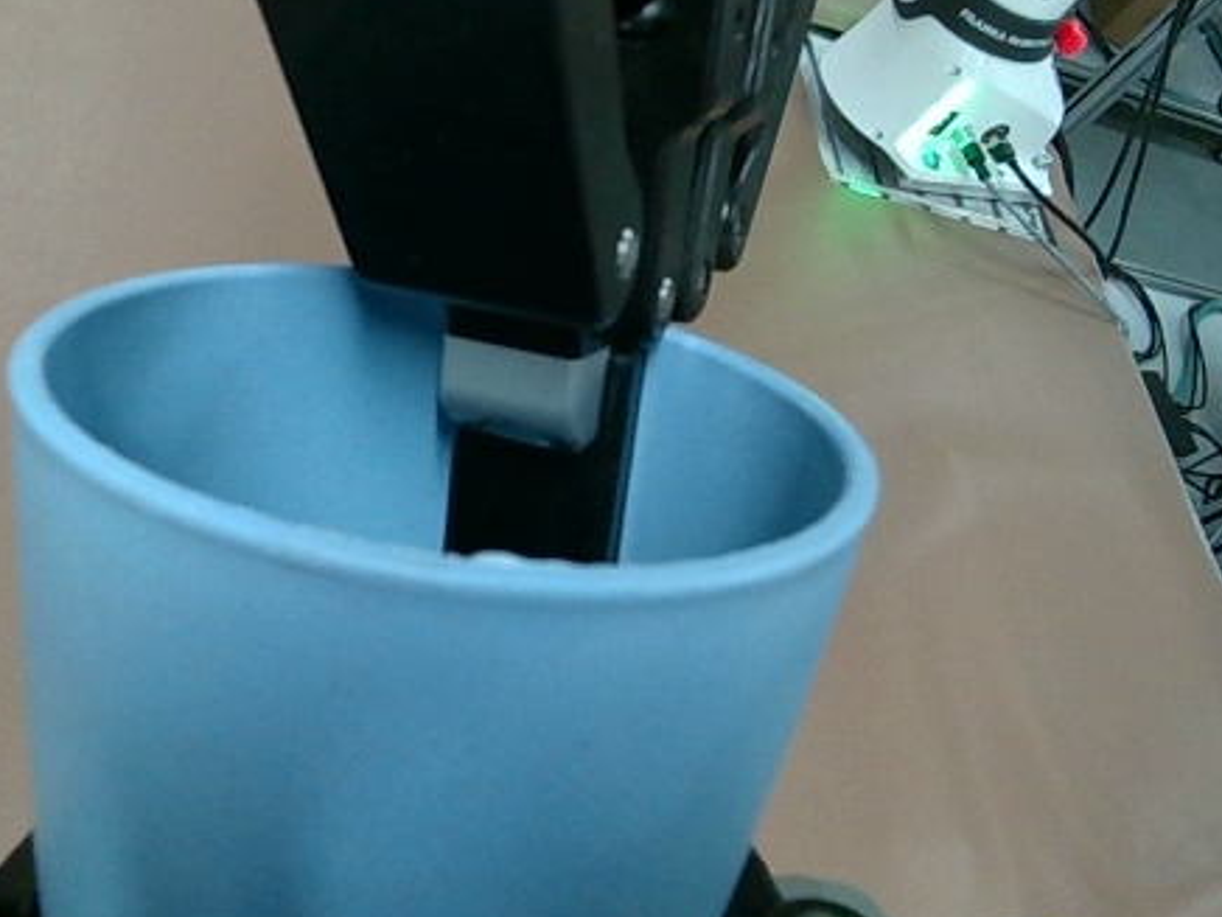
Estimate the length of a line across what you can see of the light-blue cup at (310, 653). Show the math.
True size ≈ 7.1 cm
Edges: (26, 653), (819, 653)
Size in the image = 819 − 26 = 793 px
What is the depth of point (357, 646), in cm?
7.9
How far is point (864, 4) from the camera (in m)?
1.035
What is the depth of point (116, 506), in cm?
8.1
